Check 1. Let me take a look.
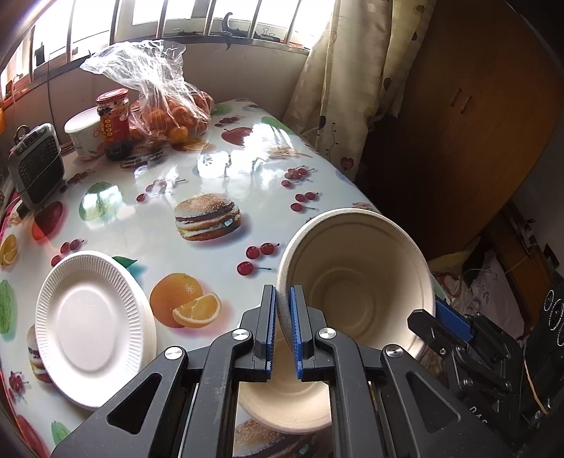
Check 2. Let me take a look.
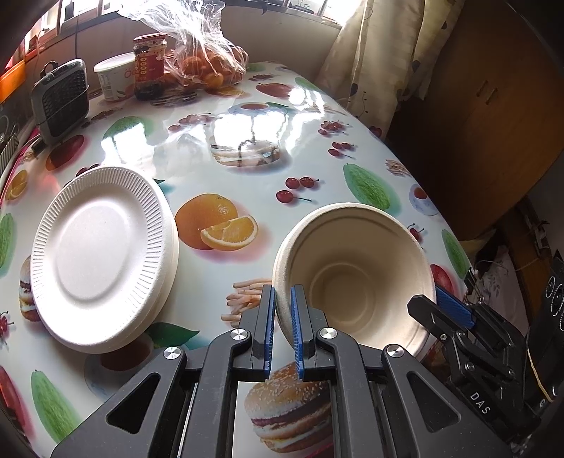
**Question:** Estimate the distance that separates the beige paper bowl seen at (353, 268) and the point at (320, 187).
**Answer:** 126 millimeters

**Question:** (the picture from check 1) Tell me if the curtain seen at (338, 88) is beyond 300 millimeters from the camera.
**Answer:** yes

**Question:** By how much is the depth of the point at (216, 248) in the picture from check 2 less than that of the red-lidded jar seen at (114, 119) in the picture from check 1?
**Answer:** 67 millimeters

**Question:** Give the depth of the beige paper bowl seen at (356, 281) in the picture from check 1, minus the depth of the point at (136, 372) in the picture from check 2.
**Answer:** 63 millimeters

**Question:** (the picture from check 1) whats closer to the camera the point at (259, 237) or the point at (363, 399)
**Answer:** the point at (363, 399)

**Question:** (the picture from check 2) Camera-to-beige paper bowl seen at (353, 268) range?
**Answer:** 182 millimeters

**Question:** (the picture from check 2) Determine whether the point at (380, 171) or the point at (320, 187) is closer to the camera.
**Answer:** the point at (320, 187)

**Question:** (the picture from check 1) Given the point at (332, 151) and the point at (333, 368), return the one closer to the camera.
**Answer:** the point at (333, 368)

